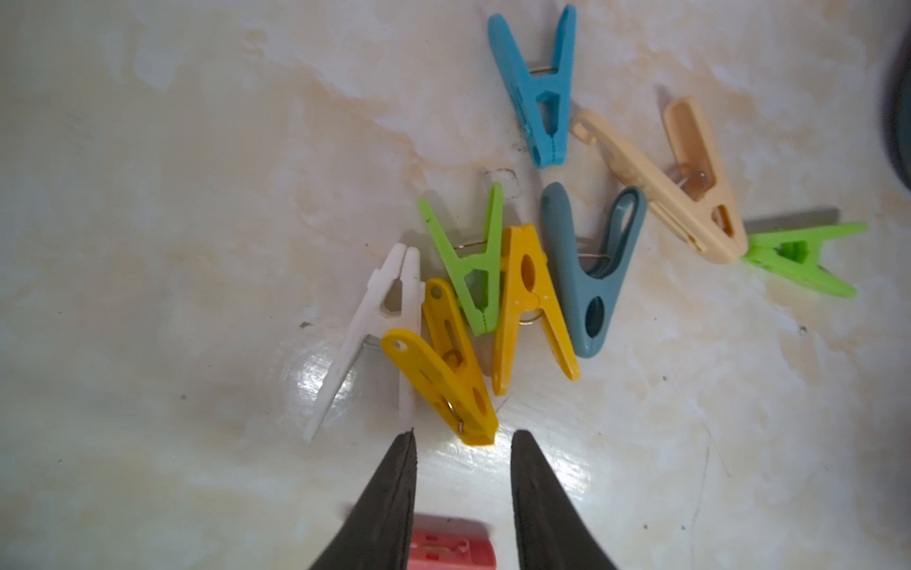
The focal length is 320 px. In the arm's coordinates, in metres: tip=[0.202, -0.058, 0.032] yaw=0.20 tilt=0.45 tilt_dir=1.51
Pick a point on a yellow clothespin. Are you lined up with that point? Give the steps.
Yellow clothespin: pixel (444, 375)
Where the gripper would land: (452, 435)
Gap right in the picture: about -0.004 m
Gap up in the picture: about 0.022 m
Picture right, in the arm's axes = (cos(yaw), sin(yaw)) = (cos(0.20), sin(0.20)) = (0.980, 0.199)
Picture up, in the arm's axes = (-sin(yaw), cos(yaw)) = (-0.199, 0.980)
Move = gap right * picture right + gap up * picture up = -0.004 * (0.980, 0.199) + 0.022 * (-0.199, 0.980) = (-0.008, 0.021) m
Goal = tip + move = (0.202, -0.058) + (-0.008, 0.021) = (0.194, -0.037) m
Distance to move = sqrt((-0.008)^2 + 0.021^2) = 0.022 m
Lined up (within 0.02 m)? 0.022 >= 0.02, so no
